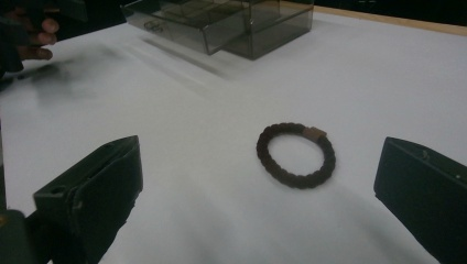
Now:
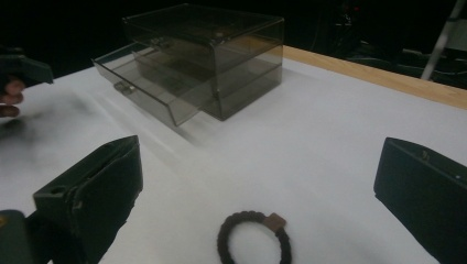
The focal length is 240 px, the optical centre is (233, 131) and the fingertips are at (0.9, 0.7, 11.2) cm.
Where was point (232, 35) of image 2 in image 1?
out of view
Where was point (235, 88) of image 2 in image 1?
[267, 25]
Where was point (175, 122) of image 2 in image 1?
[208, 49]
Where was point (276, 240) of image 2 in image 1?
[318, 148]
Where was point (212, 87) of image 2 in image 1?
[244, 20]
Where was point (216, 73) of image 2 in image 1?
[250, 3]
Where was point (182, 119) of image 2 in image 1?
[215, 46]
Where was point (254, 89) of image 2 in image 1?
[284, 34]
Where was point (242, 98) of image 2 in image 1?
[273, 39]
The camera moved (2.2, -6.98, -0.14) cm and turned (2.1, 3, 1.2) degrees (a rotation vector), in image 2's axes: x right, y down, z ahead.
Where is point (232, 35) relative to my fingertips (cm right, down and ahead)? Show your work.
In image 1: out of view, so can't triangulate
Depth by eye ≈ 27.8 cm
Right of the camera = (x - centre x) * depth / focal length = (232 - 233) * 27.8 / 240 = -0.1 cm
Down from the camera = (y - centre y) * depth / focal length = (35 - 131) * 27.8 / 240 = -11.1 cm
Offset = (right, down, depth) - fingertips = (-0.1, -11.1, 27.8) - (0.9, 0.7, 11.2) = (-1.0, -11.8, 16.6) cm
Between the fingers? no
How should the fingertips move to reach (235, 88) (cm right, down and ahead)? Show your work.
In image 1: (267, 25)
Lens distortion: small
With the camera's turn undone = (267, 25) rotated by (-2.1, -3, -1.2) degrees = (252, 35)
Shift in y = 35 - 88 = -53 px
Pixels from centre = 35 - 131 = -96 px
Depth = (focal length * move down - pixels from centre * move ahead) / shift = (240 * (-6.98) - (-96) * (-0.14)) / (-53) = (-1675.2 - 13.44) / (-53) = -1688.64 / (-53) = 31.9 cm
Right of the camera = (x - centre x) * depth / focal length = (235 - 233) * 31.9 / 240 = 0.3 cm
Down from the camera = (y - centre y) * depth / focal length = (88 - 131) * 31.9 / 240 = -5.7 cm
Offset = (right, down, depth) - fingertips = (0.3, -5.7, 31.9) - (0.9, 0.7, 11.2) = (-0.6, -6.4, 20.7) cm
Between the fingers? no
